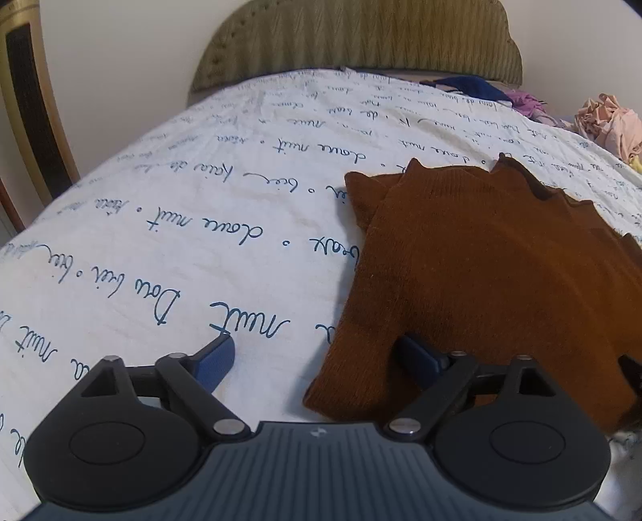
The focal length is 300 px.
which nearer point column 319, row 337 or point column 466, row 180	Point column 319, row 337.
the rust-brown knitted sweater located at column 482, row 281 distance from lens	169 mm.
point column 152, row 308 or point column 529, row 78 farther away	Point column 529, row 78.
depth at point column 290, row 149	296 mm.
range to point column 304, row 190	251 mm.
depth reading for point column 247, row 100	453 mm.
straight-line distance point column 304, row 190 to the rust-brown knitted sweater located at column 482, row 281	159 mm.
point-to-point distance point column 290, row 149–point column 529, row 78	2379 mm.
